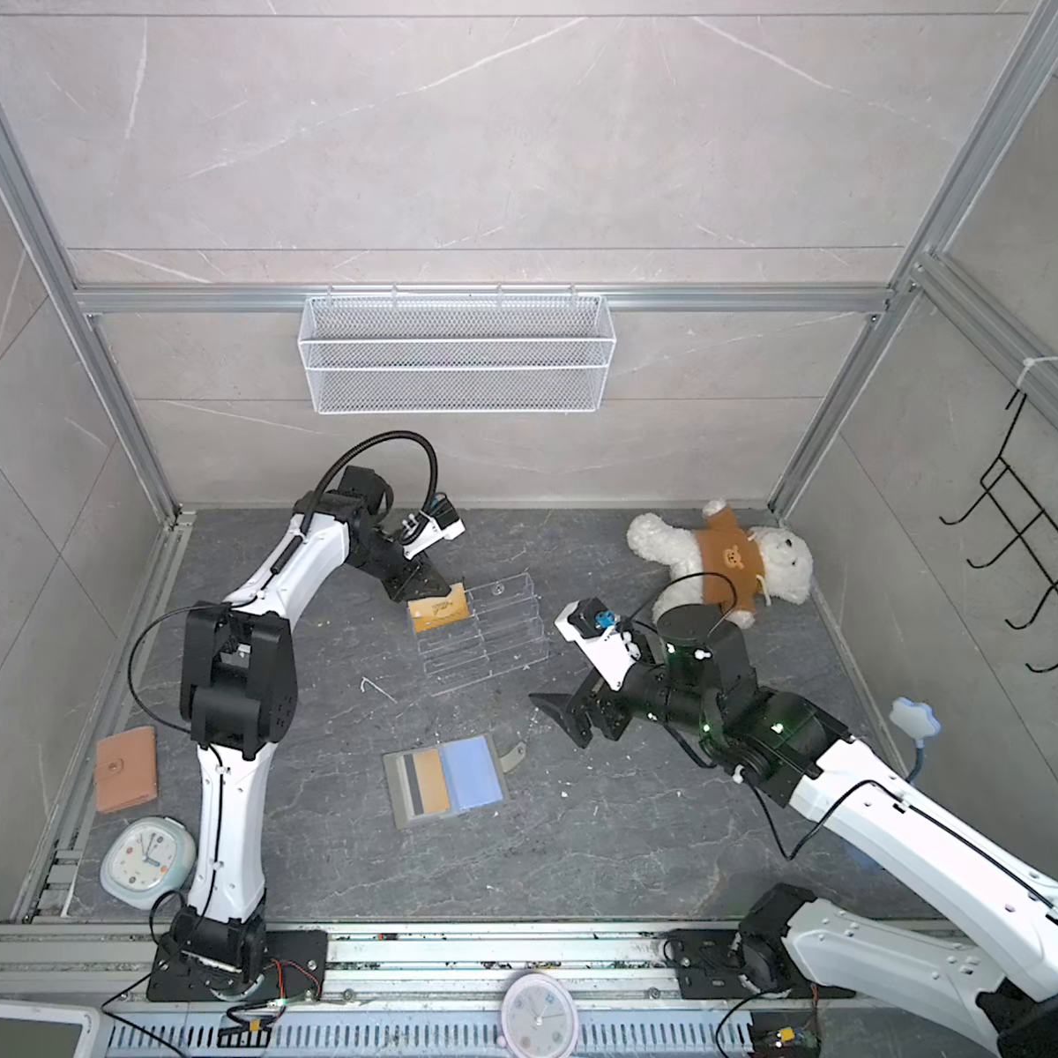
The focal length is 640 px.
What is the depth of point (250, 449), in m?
1.159
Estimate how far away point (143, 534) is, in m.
1.205
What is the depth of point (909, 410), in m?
0.951
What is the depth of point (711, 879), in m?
0.818
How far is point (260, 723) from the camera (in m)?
0.586
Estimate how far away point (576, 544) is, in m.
1.180
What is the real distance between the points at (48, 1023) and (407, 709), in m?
0.534
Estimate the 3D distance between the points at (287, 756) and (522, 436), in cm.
66.6
